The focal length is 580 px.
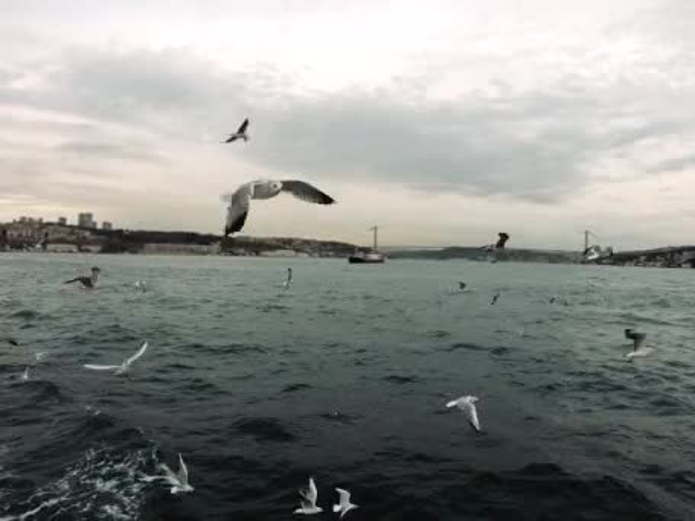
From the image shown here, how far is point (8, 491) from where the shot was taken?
605cm

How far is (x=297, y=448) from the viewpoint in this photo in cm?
771

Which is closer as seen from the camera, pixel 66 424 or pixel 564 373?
pixel 66 424

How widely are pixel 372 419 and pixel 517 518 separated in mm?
3447

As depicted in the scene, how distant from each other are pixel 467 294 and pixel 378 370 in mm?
30131

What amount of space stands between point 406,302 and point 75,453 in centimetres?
2716

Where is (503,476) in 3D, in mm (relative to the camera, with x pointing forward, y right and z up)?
(7034, 1859, -2579)

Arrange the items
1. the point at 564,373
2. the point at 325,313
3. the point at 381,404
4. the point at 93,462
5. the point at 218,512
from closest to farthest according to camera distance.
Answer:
1. the point at 218,512
2. the point at 93,462
3. the point at 381,404
4. the point at 564,373
5. the point at 325,313

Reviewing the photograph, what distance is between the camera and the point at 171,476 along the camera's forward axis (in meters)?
6.61

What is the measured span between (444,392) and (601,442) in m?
3.20

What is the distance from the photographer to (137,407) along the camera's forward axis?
30.8ft

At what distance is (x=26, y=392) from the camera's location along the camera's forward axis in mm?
9976

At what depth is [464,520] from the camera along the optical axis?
5.95 m

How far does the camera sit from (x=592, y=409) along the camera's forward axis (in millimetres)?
10414

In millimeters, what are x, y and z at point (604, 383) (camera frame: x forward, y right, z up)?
(12660, 5456, -2619)

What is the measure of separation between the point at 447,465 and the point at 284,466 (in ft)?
6.66

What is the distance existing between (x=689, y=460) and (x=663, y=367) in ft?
24.4

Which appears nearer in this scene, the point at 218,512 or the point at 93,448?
the point at 218,512

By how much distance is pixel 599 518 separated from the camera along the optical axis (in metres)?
6.10

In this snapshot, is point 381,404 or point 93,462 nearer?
point 93,462

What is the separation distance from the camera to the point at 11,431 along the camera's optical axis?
7.91 m

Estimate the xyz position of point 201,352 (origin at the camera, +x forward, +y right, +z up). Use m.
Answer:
(14.88, -3.79, -2.40)

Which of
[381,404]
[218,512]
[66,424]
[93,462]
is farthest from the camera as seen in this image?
[381,404]
